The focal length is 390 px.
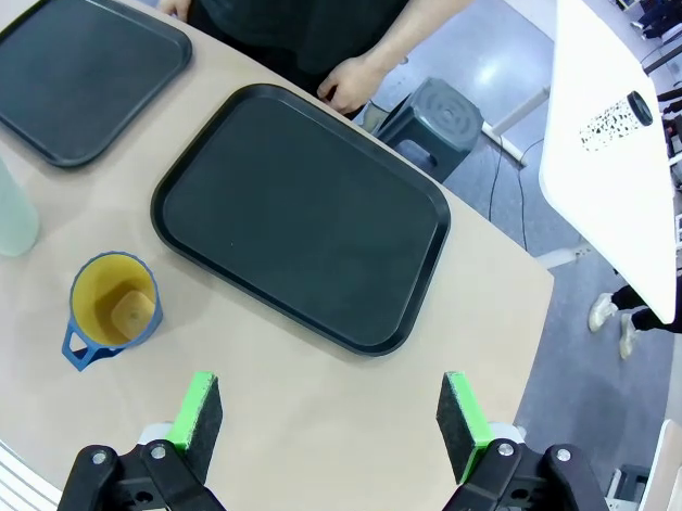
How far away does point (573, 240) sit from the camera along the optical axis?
1.918 meters

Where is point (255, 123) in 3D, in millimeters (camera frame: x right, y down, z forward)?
(-112, -174, 489)

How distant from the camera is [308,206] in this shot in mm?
483

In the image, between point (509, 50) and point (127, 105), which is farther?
point (509, 50)

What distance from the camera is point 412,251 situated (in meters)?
0.516

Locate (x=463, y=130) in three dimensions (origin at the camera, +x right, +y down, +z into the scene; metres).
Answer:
(0.425, -0.437, 1.280)

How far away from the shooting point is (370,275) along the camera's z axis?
0.486 m

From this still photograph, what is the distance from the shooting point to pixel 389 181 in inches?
21.07

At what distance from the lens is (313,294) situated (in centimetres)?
45.5

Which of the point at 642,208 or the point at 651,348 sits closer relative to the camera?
the point at 642,208

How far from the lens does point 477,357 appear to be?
515mm

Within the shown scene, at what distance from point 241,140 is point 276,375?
0.958 feet

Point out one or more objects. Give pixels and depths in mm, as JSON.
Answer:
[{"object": "grey stool", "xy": [430, 115], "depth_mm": 1246}, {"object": "mug", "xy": [112, 309], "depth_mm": 364}]

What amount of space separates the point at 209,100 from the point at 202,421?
473mm

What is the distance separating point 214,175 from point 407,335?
0.305 m

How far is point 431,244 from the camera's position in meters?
0.529

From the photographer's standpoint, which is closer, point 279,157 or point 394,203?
point 279,157

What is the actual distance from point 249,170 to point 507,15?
2.916m
